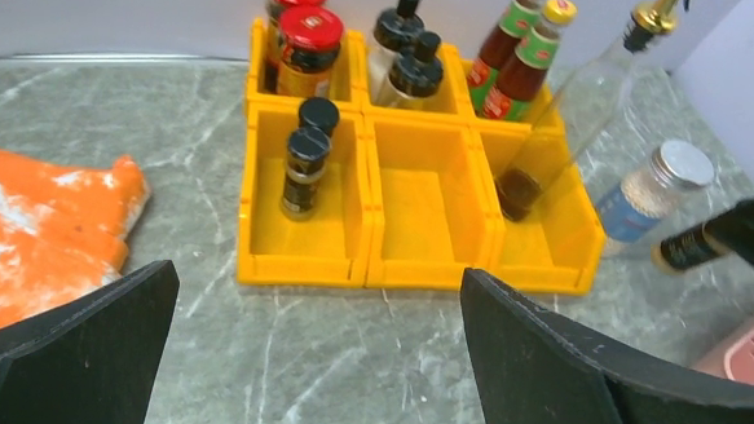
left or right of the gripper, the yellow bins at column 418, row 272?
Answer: right
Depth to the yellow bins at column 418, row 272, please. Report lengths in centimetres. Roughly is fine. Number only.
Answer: 49
